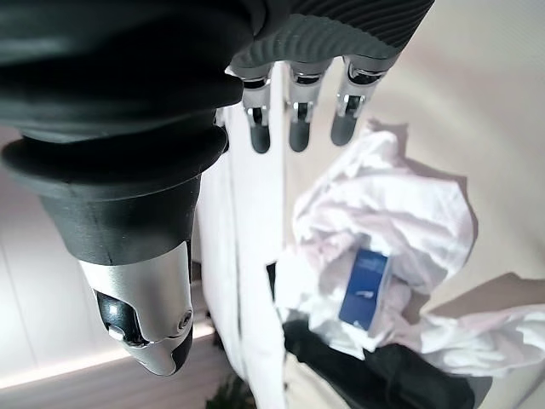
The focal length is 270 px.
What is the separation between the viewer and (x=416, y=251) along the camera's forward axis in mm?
358

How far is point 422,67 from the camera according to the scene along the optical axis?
31.8cm

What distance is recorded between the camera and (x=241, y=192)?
819mm

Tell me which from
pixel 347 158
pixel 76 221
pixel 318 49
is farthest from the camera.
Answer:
pixel 347 158

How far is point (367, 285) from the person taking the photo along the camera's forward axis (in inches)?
13.92

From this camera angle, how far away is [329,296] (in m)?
0.382

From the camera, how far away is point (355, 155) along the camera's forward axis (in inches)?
16.31

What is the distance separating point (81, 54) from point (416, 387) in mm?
441

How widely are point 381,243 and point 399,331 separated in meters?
0.123

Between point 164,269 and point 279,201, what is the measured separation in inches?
21.83

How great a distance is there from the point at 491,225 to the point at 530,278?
0.074 m

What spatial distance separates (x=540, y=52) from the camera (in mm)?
246

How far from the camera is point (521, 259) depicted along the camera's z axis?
301 mm

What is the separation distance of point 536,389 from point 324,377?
25.7cm

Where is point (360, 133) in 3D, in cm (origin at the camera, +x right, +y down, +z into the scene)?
(14.8, -12.4, 40.0)

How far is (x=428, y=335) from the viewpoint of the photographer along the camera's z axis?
0.356 m

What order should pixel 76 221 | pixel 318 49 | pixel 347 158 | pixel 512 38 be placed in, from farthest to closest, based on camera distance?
pixel 347 158, pixel 512 38, pixel 318 49, pixel 76 221

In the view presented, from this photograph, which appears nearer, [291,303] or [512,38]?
[512,38]

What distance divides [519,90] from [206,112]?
34.8 cm

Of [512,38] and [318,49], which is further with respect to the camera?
[512,38]

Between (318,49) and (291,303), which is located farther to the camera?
(291,303)

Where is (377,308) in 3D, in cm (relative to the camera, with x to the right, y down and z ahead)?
(15.1, 11.8, 34.8)

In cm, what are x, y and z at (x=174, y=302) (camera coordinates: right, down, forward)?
(-2.7, 2.7, 8.4)
